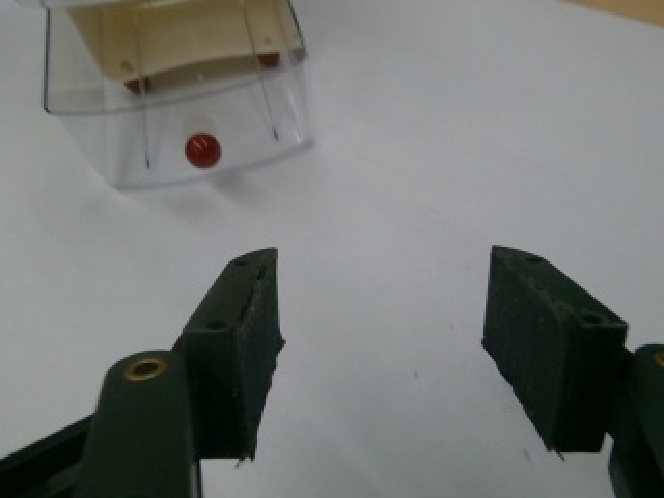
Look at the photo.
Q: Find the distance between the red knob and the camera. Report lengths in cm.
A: 21.9 cm
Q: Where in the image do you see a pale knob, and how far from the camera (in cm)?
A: There isn't a pale knob in this view.
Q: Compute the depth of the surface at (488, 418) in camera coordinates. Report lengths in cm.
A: 16.1 cm
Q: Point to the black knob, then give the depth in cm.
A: I can't spot any black knob.
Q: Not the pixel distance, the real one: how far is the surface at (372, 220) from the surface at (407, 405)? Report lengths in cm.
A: 9.3 cm
